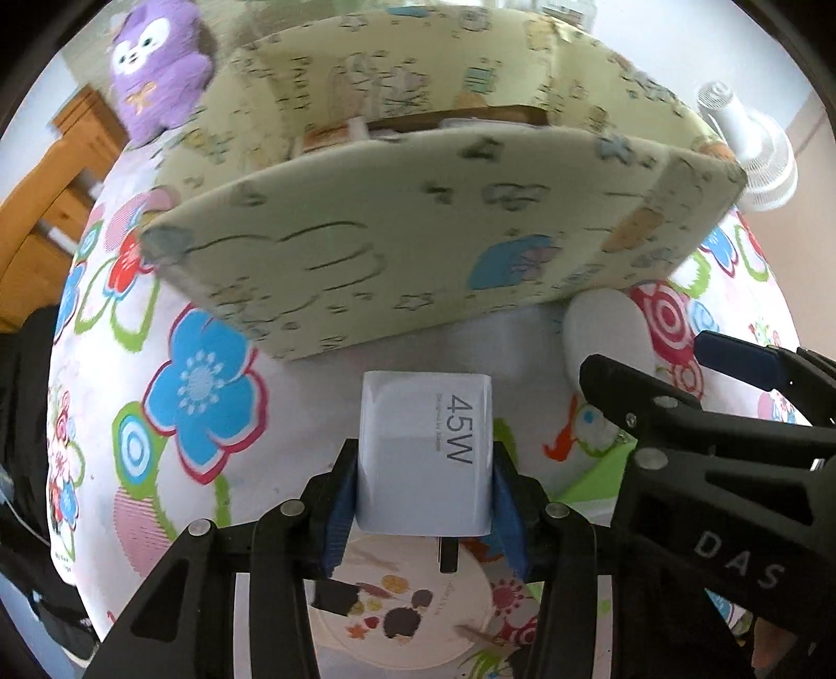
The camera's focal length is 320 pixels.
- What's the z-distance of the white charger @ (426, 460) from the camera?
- From the viewpoint of this photo, the white charger @ (426, 460) is 99 mm away.
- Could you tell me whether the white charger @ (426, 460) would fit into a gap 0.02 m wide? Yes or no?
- no
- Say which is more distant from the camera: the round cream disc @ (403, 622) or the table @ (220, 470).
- Comparing the round cream disc @ (403, 622) with the table @ (220, 470), the object at greater depth is the table.
